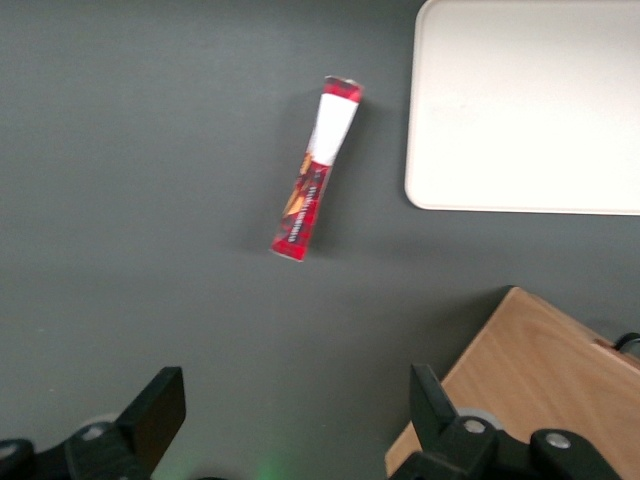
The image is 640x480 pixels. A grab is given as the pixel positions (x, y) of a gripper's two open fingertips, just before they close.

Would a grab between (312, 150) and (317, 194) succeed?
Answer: No

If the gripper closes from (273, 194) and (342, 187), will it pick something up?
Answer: Yes

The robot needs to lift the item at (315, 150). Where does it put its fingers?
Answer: [[294, 165], [335, 180]]

